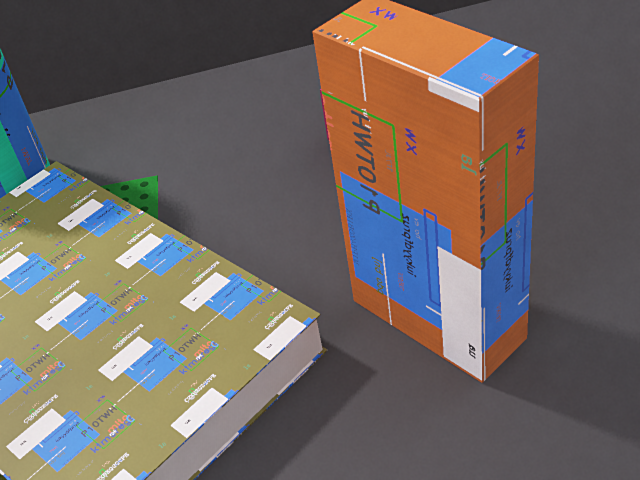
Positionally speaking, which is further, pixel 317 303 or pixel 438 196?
pixel 317 303

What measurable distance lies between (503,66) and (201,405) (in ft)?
0.673

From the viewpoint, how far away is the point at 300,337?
17.68 inches

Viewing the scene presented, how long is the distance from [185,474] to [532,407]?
0.548 feet

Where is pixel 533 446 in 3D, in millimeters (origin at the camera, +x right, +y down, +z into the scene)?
(98, 95, 414)

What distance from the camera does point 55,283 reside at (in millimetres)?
492

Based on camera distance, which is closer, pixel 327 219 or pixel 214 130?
pixel 327 219

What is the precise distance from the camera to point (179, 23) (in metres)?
0.981

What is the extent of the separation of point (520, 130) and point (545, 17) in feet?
1.159

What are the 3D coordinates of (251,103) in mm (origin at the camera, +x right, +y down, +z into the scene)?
(-49, -98, 646)

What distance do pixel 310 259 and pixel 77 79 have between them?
57.3 cm

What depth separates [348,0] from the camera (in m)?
1.012

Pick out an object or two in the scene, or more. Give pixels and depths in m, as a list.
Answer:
- box (433, 176): 0.374 m

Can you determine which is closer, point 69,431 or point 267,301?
point 69,431

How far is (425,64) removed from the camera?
34.8 cm

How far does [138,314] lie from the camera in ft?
1.532

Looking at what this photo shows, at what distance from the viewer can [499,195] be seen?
1.216 feet

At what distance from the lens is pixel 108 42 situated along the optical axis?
976 mm
